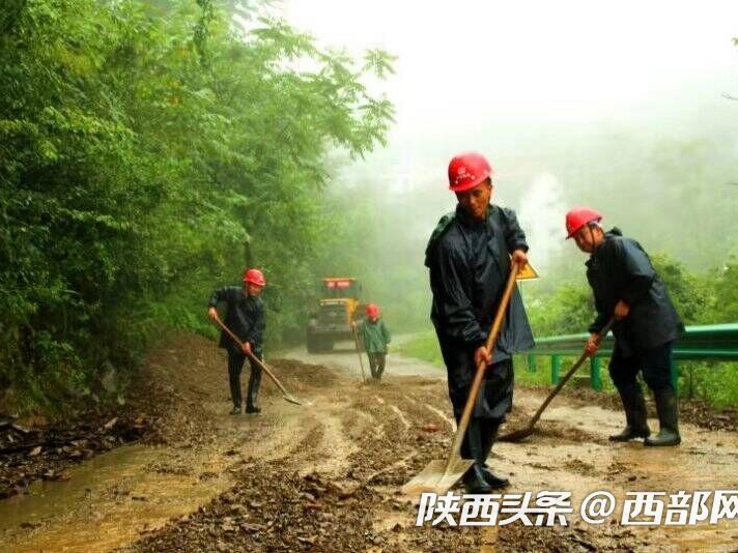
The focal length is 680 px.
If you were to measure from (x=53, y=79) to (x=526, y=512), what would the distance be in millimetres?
5924

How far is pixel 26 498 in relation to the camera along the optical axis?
503cm

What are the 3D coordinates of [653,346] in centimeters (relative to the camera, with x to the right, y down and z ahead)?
(250, 61, 601)

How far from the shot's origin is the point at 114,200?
8400 mm

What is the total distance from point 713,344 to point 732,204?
4327cm

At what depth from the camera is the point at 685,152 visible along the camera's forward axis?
5430 cm

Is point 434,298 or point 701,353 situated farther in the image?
point 701,353

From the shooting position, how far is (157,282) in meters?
10.1

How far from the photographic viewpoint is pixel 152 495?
16.3ft

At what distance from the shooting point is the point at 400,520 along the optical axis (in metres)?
3.74

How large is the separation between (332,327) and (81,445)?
23.4 m

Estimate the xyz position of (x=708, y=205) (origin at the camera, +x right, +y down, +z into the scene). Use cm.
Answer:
(2317, -485, 4679)

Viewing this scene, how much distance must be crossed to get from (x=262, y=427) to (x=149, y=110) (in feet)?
15.8

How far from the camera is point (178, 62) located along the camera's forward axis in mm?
10175

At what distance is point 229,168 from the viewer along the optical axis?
1719cm

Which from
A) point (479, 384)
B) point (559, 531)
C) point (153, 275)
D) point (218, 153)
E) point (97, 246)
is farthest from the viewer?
point (218, 153)

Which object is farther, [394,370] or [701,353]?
[394,370]

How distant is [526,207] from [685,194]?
41.9ft

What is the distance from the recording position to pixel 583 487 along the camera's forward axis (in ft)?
14.5

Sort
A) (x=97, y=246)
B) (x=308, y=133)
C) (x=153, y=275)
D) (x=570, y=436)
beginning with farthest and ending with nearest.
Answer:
(x=308, y=133) → (x=153, y=275) → (x=97, y=246) → (x=570, y=436)

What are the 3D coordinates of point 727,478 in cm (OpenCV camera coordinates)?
(238, 134, 455)

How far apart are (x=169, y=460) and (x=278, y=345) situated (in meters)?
25.1

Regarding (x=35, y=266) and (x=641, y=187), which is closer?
(x=35, y=266)
